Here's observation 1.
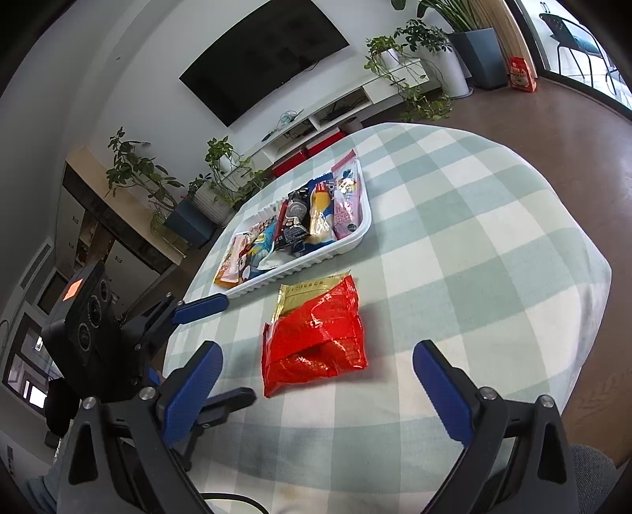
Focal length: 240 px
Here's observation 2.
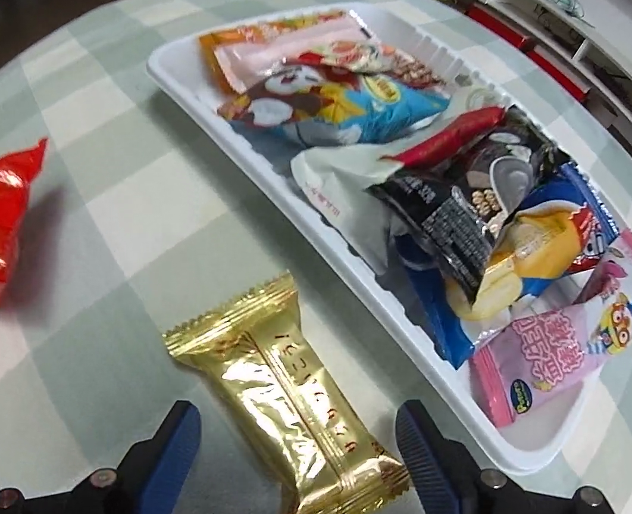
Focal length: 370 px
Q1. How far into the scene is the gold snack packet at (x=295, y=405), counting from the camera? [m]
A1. 0.10 m.

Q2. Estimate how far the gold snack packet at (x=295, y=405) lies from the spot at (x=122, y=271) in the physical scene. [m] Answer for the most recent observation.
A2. 0.09 m.

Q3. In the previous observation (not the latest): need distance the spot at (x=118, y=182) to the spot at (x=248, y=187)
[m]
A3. 1.49 m.

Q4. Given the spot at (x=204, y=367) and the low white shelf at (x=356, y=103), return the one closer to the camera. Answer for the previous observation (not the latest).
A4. The spot at (x=204, y=367).

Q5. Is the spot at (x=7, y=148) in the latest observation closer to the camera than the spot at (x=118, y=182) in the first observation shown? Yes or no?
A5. Yes.

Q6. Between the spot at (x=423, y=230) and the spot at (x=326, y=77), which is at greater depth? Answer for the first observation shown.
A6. The spot at (x=326, y=77).

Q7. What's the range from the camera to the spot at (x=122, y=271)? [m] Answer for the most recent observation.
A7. 0.13 m.

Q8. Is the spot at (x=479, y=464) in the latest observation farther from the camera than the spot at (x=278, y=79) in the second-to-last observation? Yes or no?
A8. No.

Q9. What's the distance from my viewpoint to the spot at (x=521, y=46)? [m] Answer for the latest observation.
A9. 1.42 m.

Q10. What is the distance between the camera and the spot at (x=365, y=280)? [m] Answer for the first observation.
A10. 0.23 m.

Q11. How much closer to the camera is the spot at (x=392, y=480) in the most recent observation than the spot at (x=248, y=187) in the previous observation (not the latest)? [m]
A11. 1.96 m.

